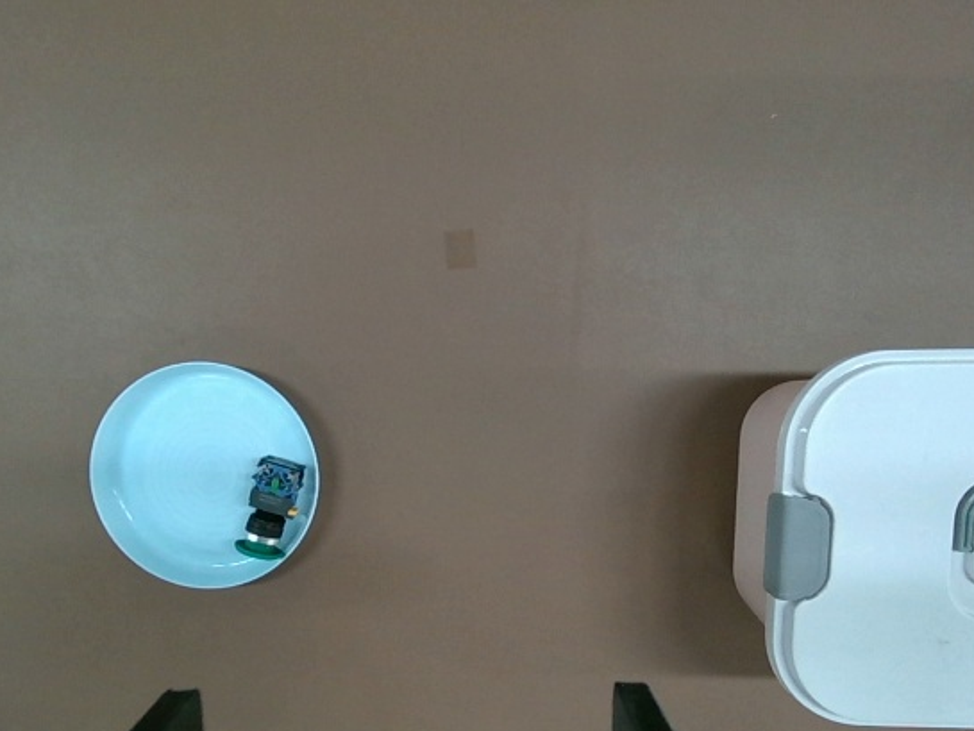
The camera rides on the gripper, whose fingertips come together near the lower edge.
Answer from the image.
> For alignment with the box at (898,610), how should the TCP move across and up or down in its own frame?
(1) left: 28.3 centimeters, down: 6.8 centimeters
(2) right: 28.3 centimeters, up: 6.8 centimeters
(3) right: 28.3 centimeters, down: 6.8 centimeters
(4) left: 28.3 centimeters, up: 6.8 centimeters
3
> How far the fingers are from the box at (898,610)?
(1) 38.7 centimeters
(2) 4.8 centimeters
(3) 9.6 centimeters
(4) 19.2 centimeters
1
